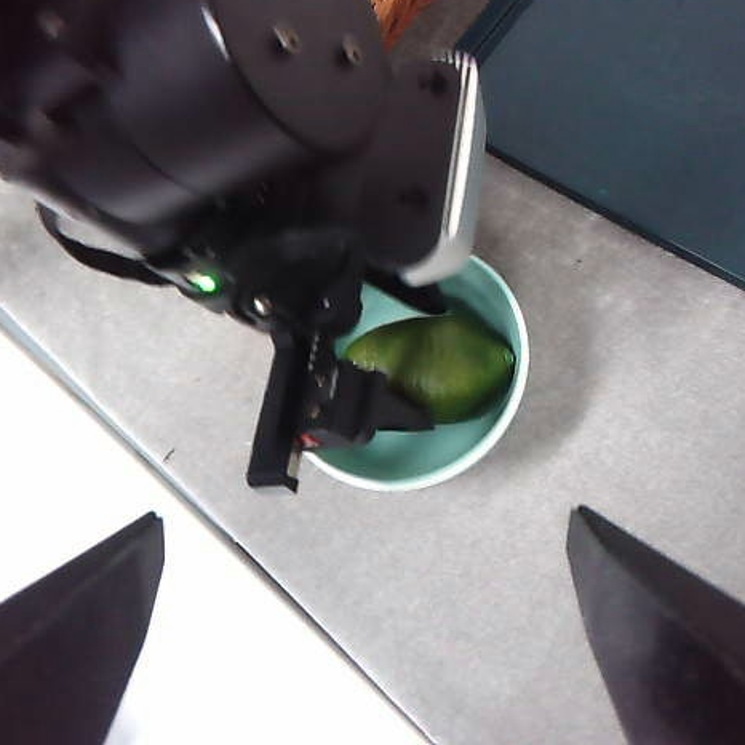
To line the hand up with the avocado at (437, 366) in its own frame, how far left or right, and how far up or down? Right 3.2cm / down 4.8cm
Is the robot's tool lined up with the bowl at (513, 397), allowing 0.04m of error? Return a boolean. False
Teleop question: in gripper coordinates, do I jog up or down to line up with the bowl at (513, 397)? Down
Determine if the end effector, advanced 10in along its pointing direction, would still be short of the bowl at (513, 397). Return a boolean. False
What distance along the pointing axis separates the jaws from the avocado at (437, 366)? 19.6cm
